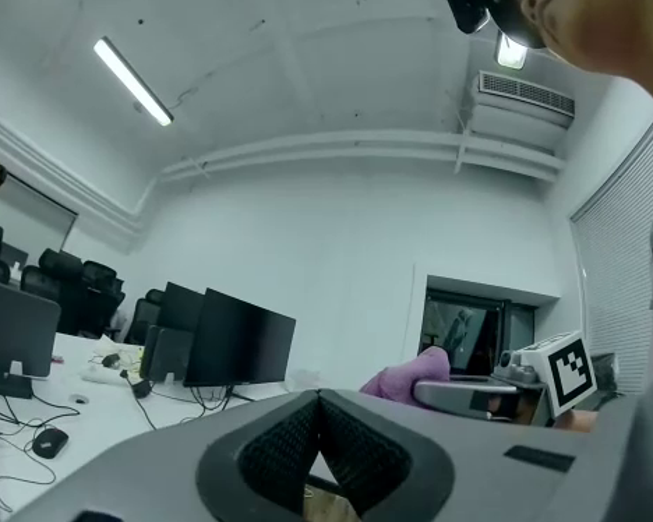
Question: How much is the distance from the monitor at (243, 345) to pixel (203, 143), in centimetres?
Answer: 328 cm

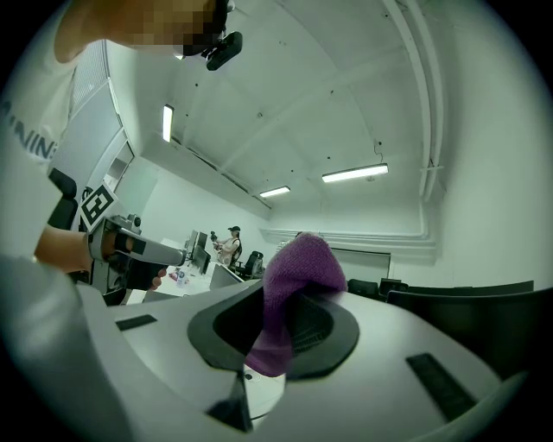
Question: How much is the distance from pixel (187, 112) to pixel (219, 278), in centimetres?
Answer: 380 cm

